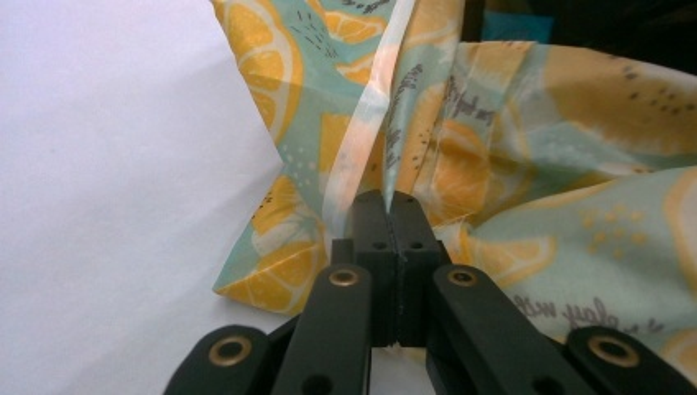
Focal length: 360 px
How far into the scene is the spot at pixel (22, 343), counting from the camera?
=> around 10.9cm
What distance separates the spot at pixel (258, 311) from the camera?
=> around 12.0cm
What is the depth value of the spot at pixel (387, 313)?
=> around 7.6cm
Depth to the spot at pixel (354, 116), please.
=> around 9.4cm
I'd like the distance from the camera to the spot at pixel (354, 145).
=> around 9.4cm
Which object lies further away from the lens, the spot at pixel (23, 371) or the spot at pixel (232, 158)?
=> the spot at pixel (232, 158)
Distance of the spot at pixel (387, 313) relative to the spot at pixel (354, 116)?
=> around 5.0cm
